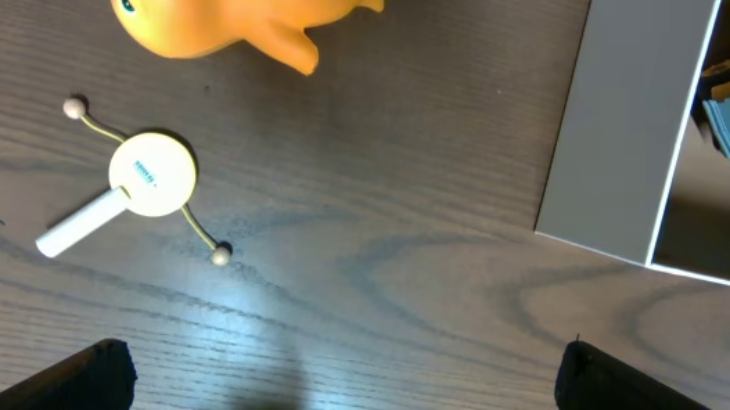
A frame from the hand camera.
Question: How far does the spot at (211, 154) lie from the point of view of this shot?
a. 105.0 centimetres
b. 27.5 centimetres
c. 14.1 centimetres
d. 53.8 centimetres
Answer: b.

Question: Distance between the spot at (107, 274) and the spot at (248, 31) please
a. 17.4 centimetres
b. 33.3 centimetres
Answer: a.

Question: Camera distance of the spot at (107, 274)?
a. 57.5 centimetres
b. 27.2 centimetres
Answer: b.

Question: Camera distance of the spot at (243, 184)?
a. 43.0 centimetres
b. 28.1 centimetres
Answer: b.

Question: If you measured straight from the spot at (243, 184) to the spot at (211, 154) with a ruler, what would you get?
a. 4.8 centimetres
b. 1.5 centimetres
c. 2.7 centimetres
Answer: c.

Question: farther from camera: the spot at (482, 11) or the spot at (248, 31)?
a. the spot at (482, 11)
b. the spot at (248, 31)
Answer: a.

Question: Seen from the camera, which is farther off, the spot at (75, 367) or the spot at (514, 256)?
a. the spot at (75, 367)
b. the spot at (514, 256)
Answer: b.

